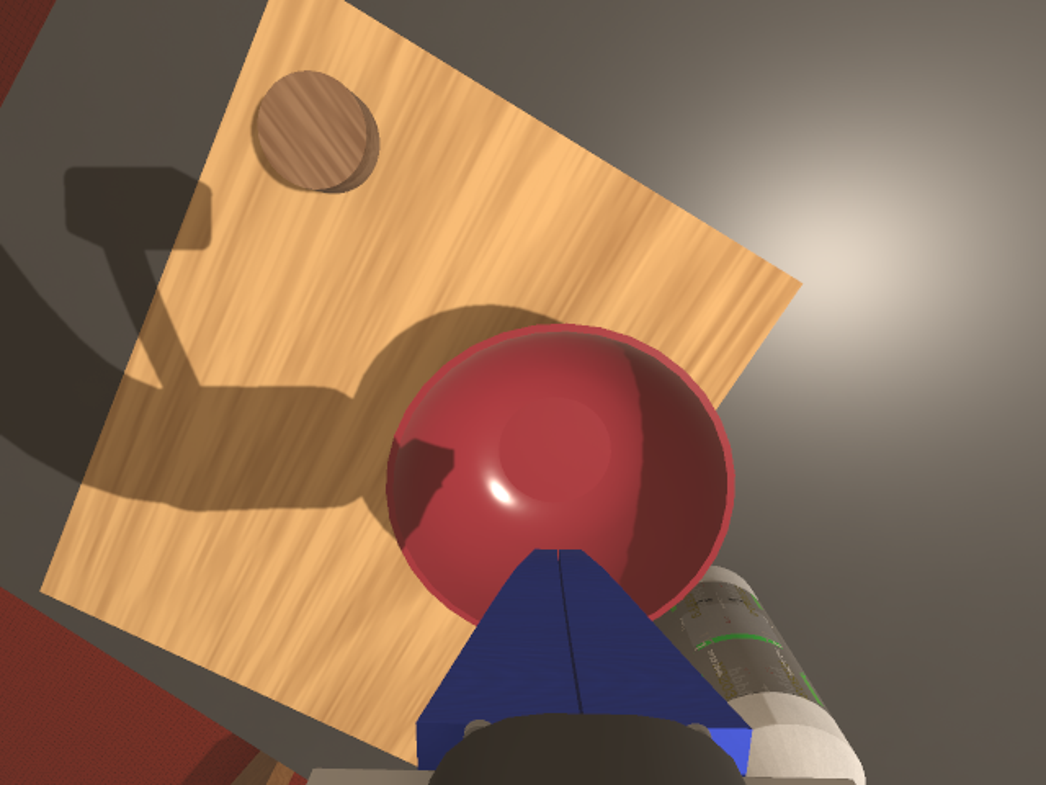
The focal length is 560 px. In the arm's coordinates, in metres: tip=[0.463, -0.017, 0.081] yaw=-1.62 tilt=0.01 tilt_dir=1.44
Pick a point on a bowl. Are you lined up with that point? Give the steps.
Bowl: at (559, 466)
Spot straight below the gripper: (549, 447)
Offset right in the picture ≈ 0.005 m
Offset up in the picture ≈ -0.010 m
Picture right, in the arm's axes = (cos(yaw), sin(yaw)) = (cos(-1.62), sin(-1.62)) = (-0.049, -0.999)
Picture up, in the arm's axes = (-sin(yaw), cos(yaw)) = (0.999, -0.049)
Move = offset right × picture right + offset up × picture up = 0.005 × (-0.049, -0.999) + (-0.010) × (0.999, -0.049) = (-0.010, -0.005) m
New position = tip + move = (0.463, -0.017) + (-0.010, -0.005) = (0.453, -0.022) m
Distance to move = √((-0.010)² + (-0.005)²) = 0.011 m
Lined up (within 0.02 m)? 0.011 < 0.02, so yes
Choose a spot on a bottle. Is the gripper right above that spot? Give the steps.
Bottle: at (759, 681)
Spot straight below the gripper: (549, 447)
Offset right in the picture ≈ 0.081 m
Offset up in the picture ≈ -0.065 m
Picture right, in the arm's axes = (cos(yaw), sin(yaw)) = (cos(-1.62), sin(-1.62)) = (-0.049, -0.999)
Picture up, in the arm's axes = (-sin(yaw), cos(yaw)) = (0.999, -0.049)
Move = offset right × picture right + offset up × picture up = 0.081 × (-0.049, -0.999) + (-0.065) × (0.999, -0.049) = (-0.069, -0.078) m
New position = tip + move = (0.463, -0.017) + (-0.069, -0.078) = (0.394, -0.095) m
Distance to move = √((-0.069)² + (-0.078)²) = 0.104 m
Lined up (within 0.02 m)? 0.104 ≥ 0.02, so no
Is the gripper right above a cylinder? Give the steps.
Cylinder: at (317, 133)
Spot straight below the gripper: (549, 447)
Offset right in the picture ≈ -0.099 m
Offset up in the picture ≈ 0.141 m
Picture right, in the arm's axes = (cos(yaw), sin(yaw)) = (cos(-1.62), sin(-1.62)) = (-0.049, -0.999)
Picture up, in the arm's axes = (-sin(yaw), cos(yaw)) = (0.999, -0.049)
Move = offset right × picture right + offset up × picture up = -0.099 × (-0.049, -0.999) + 0.141 × (0.999, -0.049) = (0.146, 0.092) m
New position = tip + move = (0.463, -0.017) + (0.146, 0.092) = (0.609, 0.075) m
Distance to move = √(0.146² + 0.092²) = 0.173 m
Lined up (within 0.02 m)? 0.173 ≥ 0.02, so no
